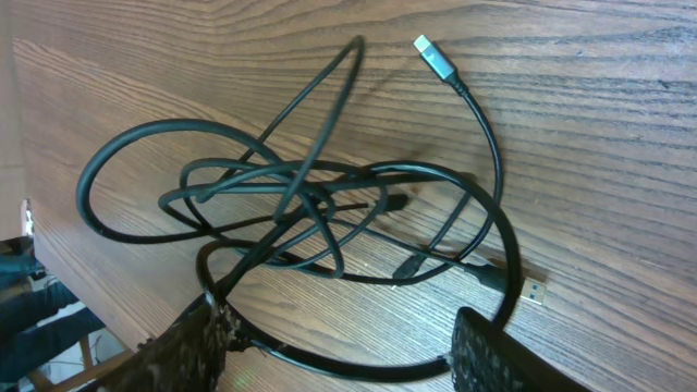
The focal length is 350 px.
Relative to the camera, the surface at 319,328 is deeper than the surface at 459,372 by 25.0 centimeters.
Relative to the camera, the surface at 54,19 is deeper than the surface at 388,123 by 23.3 centimeters.
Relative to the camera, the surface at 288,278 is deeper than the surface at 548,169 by 13.4 centimeters.
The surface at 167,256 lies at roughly 45.8 centimeters from the camera.
